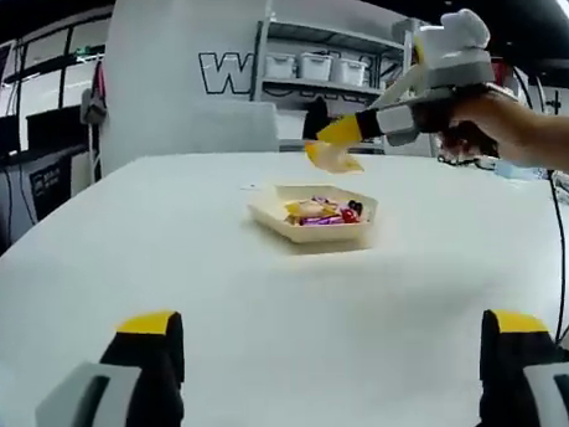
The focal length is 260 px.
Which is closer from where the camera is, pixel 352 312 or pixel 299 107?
pixel 352 312

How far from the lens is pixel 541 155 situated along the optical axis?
0.14 metres

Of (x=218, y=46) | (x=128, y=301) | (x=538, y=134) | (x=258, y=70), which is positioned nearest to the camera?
(x=538, y=134)

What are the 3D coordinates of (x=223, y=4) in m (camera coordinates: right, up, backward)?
(-0.781, 2.211, -2.119)

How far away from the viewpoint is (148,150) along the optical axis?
233.1 cm

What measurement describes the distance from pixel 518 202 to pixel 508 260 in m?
0.49

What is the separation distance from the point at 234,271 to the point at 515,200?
844 mm

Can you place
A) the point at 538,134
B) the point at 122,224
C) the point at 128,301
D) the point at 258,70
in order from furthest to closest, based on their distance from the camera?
the point at 258,70 → the point at 122,224 → the point at 128,301 → the point at 538,134

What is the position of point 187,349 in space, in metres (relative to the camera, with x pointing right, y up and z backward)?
(-0.082, -0.108, -0.180)

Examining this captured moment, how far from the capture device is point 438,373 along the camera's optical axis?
147mm

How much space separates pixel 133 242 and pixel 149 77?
251.5 cm

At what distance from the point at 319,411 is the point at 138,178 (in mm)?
761

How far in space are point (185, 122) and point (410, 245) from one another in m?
2.60

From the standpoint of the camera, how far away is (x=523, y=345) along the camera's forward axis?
5.3cm

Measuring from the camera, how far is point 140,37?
1.90 m

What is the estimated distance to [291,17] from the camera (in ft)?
7.71

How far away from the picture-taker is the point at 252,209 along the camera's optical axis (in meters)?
0.41

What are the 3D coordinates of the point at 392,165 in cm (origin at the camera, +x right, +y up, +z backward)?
(44.9, 20.0, -101.9)

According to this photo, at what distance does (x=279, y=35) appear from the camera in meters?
2.22

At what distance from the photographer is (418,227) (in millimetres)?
412

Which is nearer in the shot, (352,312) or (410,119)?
(410,119)

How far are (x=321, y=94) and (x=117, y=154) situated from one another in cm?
227.9

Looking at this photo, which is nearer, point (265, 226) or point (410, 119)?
point (410, 119)
